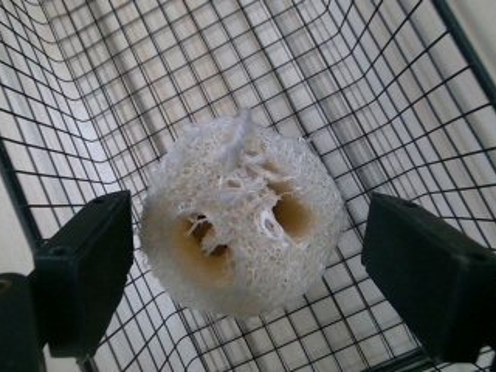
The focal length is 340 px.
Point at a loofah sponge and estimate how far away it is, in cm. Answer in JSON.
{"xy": [241, 225], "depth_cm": 9.2}
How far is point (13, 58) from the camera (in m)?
0.20
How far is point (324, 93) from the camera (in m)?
0.18
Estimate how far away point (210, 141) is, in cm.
9.6
